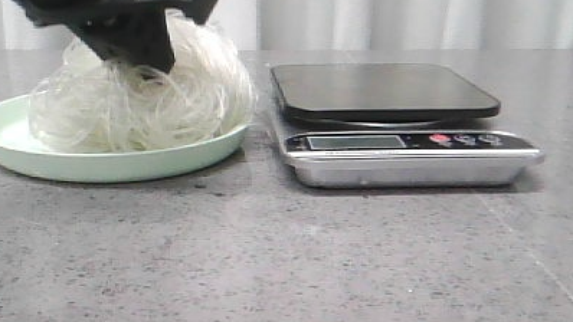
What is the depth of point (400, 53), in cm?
91.4
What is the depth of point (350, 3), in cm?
82.5
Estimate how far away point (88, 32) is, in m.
0.364
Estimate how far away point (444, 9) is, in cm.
84.8
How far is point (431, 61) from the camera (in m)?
0.900
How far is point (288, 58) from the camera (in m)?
0.922
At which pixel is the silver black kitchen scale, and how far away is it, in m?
(389, 125), 0.433 m
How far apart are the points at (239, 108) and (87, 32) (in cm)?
12.4
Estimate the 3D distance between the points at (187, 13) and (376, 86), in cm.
60.8
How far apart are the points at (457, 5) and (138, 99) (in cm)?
55.8
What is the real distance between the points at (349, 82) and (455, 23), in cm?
14.2
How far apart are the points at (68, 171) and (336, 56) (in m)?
0.530
